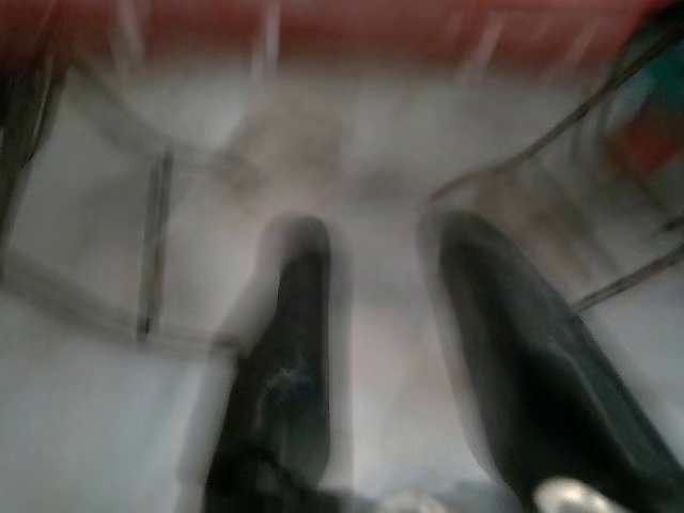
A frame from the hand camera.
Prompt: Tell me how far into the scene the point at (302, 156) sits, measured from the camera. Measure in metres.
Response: Roughly 0.896 metres.

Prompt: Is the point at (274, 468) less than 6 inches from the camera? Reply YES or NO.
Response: YES.

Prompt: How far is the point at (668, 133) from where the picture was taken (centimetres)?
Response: Roughly 85.0 centimetres.

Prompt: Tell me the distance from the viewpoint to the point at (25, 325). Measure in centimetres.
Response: Roughly 81.2 centimetres.

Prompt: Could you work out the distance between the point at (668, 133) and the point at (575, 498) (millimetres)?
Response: Roughly 1031 millimetres.

